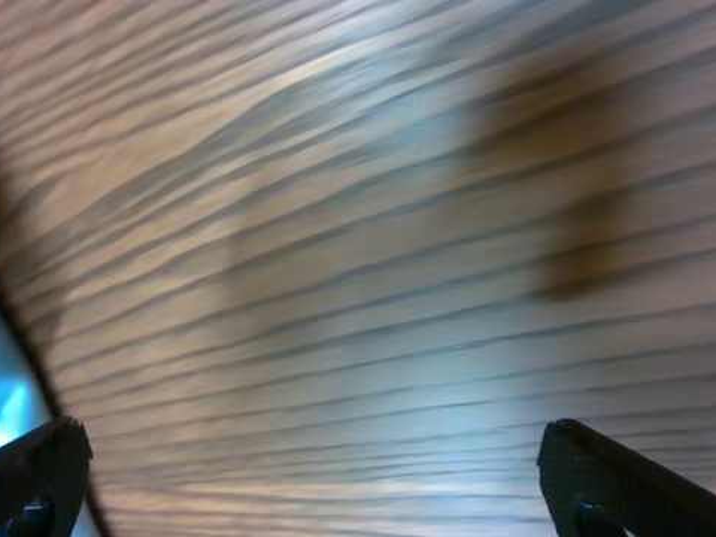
Please report the distance between the lens and the surface at (254, 127). Tell me briefly.
Somewhere near 0.120 meters.
Please report the distance between the lens and the surface at (336, 236). Tell me briefly.
Somewhere near 0.126 meters.
Please report the distance between the lens and the surface at (42, 237). Tell me briefly.
Somewhere near 0.149 meters.
Please report the distance between the lens and the surface at (671, 85). Tell me briefly.
Somewhere near 0.100 meters.
Please report the distance between the lens and the surface at (615, 319). Tell me briefly.
Somewhere near 0.119 meters.
Please report the distance between the lens and the surface at (273, 279). Tell me briefly.
Somewhere near 0.135 meters.
does the surface at (8, 193) sit further than 0.2 meters away from the lens
Write 1 for yes and 0 for no.
0
Measure the surface at (254, 127) to the surface at (671, 85), straight line. Tell me briefly.
Somewhere around 0.090 meters.
